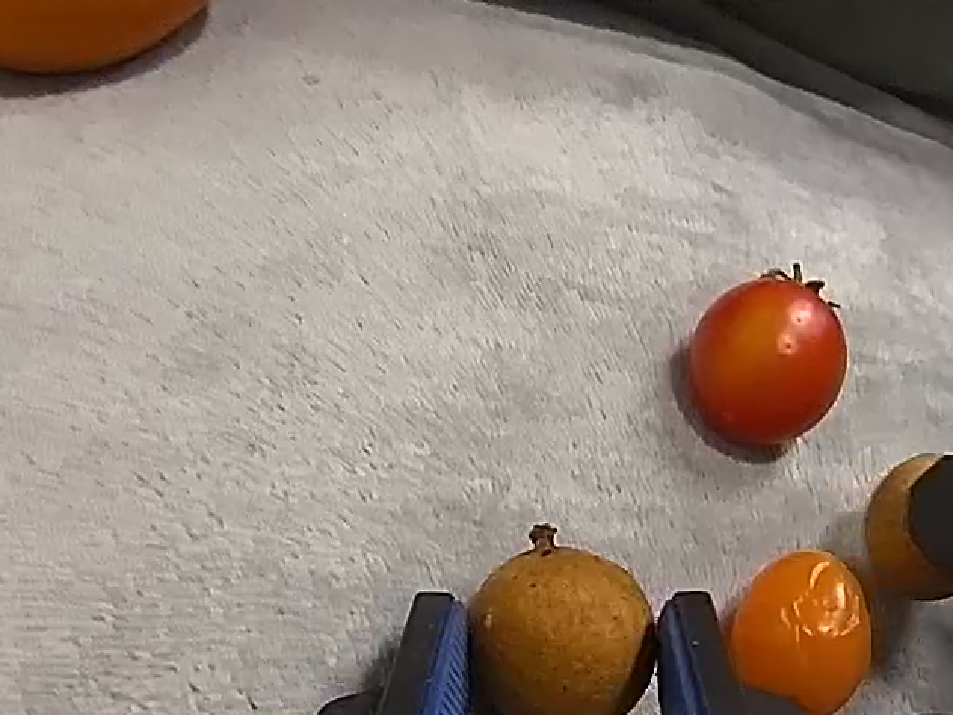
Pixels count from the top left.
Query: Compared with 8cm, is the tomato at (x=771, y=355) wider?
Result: No.
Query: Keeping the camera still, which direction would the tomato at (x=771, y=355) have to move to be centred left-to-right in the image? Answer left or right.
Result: Left.
